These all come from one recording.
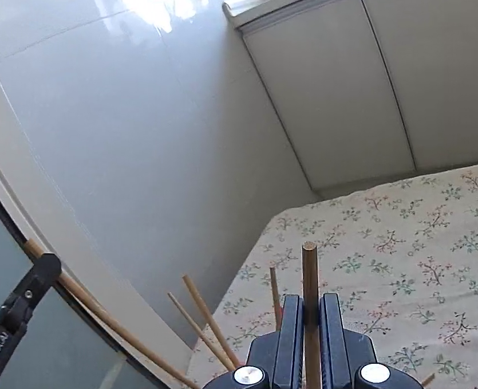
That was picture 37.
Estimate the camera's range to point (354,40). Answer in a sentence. It's about 93.6 centimeters away.
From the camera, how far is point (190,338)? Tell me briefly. 71.0 centimeters.
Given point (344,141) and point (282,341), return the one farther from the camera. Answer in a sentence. The more distant is point (344,141).
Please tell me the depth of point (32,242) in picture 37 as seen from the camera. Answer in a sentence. The depth is 22.7 centimeters.
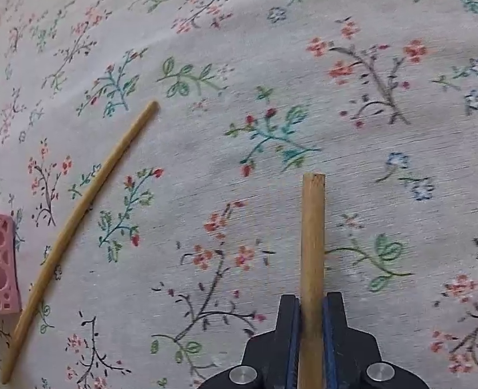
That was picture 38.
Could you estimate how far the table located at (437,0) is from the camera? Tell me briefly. Maybe 13.5 centimeters.
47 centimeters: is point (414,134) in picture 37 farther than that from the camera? yes
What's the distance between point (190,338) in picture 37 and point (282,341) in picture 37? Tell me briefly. Roughly 68.2 centimeters.
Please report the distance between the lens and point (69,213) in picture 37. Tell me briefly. Around 42.7 centimeters.
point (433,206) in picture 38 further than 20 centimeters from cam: no
